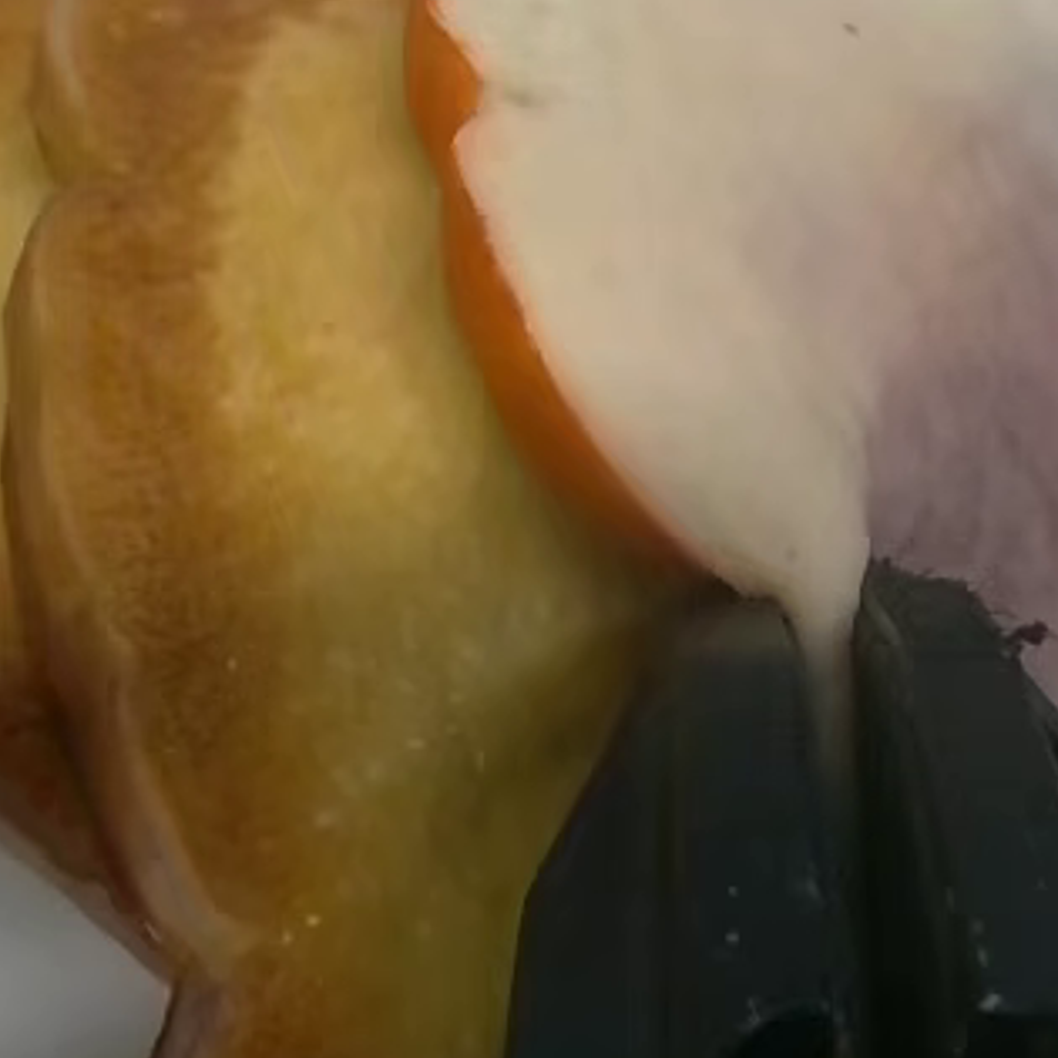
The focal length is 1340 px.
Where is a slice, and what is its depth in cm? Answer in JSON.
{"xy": [344, 653], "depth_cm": 8.5}
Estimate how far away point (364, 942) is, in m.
0.080
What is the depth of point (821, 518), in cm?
9.3
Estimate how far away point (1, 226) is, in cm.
9.8
